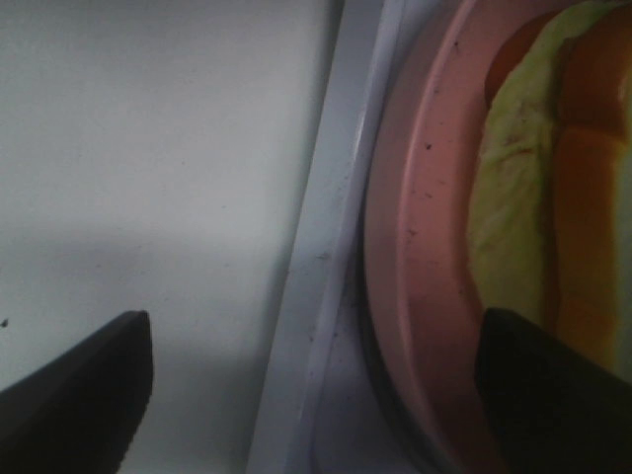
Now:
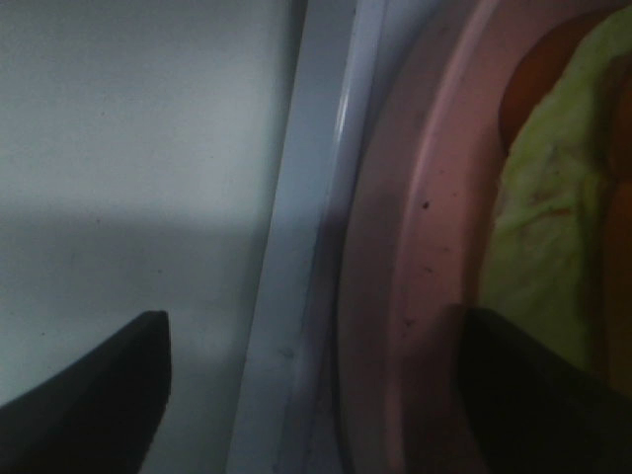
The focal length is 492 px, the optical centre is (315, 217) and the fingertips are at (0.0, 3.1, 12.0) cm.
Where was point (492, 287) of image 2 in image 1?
[477, 210]
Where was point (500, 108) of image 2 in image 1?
[486, 78]
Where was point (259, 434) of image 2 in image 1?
[300, 320]
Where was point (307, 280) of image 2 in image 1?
[341, 202]
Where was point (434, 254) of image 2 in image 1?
[433, 184]
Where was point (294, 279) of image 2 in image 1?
[330, 201]
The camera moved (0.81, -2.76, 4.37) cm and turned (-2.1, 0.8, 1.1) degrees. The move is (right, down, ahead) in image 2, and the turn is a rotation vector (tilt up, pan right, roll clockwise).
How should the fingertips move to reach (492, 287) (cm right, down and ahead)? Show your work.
Match in image 1: (477, 210)
Lens distortion: small
Corrected for the turn = (477, 210) rotated by (2.1, -0.8, -1.1) degrees = (469, 189)
Parallax in y = 189 − 287 = -98 px
Pixels from centre = 189 − 217 = -28 px
Depth = (focal length × move down − pixels from centre × move ahead) ÷ parallax = (492 × (-2.76) − (-28) × 4.37) ÷ (-98) = (-1357.92 − (-122.36)) ÷ (-98) = -1235.56 ÷ (-98) = 12.6 cm
Right of the camera = (x − centre x) × depth ÷ focal length = (492 − 315) × 12.6 ÷ 492 = 4.5 cm
Down from the camera = (y − centre y) × depth ÷ focal length = (287 − 217) × 12.6 ÷ 492 = 1.8 cm
Offset = (right, down, depth) − fingertips = (4.5, 1.8, 12.6) − (0.0, 3.1, 12.0) = (4.5, -1.3, 0.6) cm
Between the fingers? maybe
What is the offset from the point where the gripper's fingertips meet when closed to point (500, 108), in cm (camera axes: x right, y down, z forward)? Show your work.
Match in image 1: (486, 78)
Lens distortion: small
Corrected for the turn = (486, 78) rotated by (2.1, -0.8, -1.1) degrees = (477, 56)
Parallax in y = 56 − 108 = -52 px
Pixels from centre = 56 − 217 = -161 px
Depth = (focal length × move down − pixels from centre × move ahead) ÷ parallax = (492 × (-2.76) − (-161) × 4.37) ÷ (-52) = (-1357.92 − (-703.57)) ÷ (-52) = -654.35 ÷ (-52) = 12.6 cm
Right of the camera = (x − centre x) × depth ÷ focal length = (500 − 315) × 12.6 ÷ 492 = 4.7 cm
Down from the camera = (y − centre y) × depth ÷ focal length = (108 − 217) × 12.6 ÷ 492 = -2.8 cm
Offset = (right, down, depth) − fingertips = (4.7, -2.8, 12.6) − (0.0, 3.1, 12.0) = (4.7, -5.9, 0.6) cm
Between the fingers? no
